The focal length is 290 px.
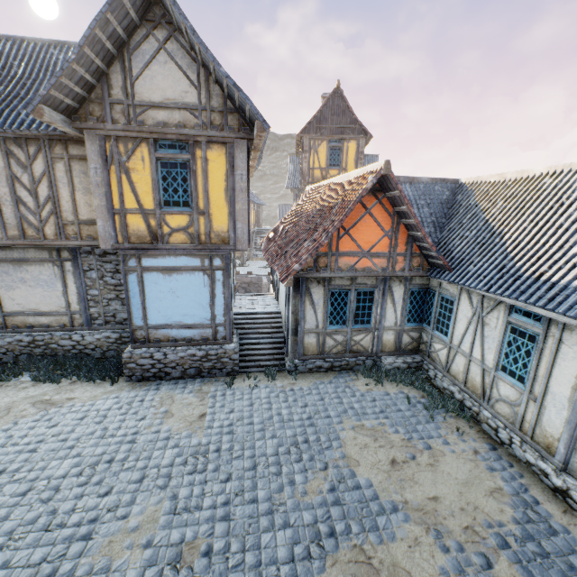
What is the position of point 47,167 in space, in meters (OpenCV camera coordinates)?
(-6.71, -3.38, 8.03)

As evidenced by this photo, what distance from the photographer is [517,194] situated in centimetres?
806

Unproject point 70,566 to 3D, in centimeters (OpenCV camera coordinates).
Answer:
(-321, 410, 426)

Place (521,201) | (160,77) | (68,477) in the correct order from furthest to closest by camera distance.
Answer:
(521,201)
(160,77)
(68,477)

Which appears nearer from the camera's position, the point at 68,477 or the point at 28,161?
the point at 68,477

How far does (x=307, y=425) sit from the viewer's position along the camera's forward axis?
283 inches

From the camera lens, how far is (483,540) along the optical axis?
4.74m

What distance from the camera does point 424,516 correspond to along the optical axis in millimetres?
5102

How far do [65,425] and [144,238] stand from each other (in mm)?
5040

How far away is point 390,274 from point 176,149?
22.7ft

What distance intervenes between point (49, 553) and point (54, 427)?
3.23 meters

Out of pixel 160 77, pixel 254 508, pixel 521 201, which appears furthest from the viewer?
pixel 521 201

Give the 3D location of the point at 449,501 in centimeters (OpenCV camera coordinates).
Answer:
(299, 397, 537)

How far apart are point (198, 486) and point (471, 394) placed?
7074 millimetres

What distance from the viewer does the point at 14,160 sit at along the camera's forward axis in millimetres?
7906

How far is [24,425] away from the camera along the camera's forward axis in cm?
697

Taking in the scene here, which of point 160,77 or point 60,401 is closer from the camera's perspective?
point 160,77

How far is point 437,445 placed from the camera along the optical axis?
21.9ft

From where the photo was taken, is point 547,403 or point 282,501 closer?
point 282,501

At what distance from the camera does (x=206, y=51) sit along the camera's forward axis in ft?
20.8

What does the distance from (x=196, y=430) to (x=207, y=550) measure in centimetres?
270

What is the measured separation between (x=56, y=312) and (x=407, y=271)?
450 inches

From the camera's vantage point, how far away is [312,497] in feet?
17.7
